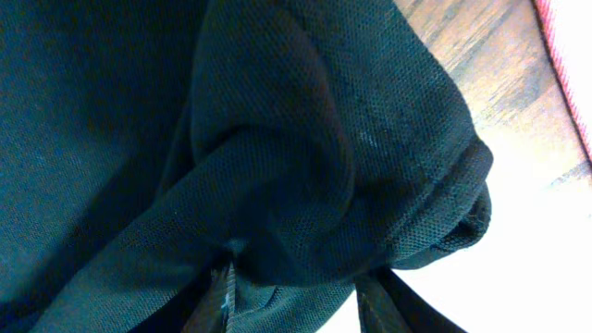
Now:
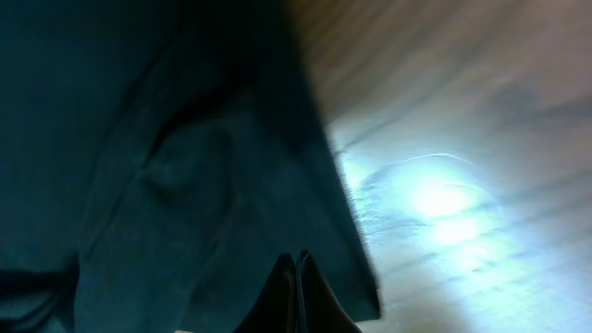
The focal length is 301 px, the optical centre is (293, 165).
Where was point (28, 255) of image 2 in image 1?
out of view
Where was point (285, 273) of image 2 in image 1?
on the gripper
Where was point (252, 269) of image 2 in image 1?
out of view
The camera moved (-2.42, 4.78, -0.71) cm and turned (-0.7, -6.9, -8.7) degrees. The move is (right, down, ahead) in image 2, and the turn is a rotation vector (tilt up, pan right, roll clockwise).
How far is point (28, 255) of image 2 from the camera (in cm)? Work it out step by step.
Match in image 1: out of view, so can't triangulate
Depth ~ 18.7 cm
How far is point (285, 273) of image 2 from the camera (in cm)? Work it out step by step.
Match in image 1: it moves with the camera, so can't triangulate
Depth ~ 7.6 cm
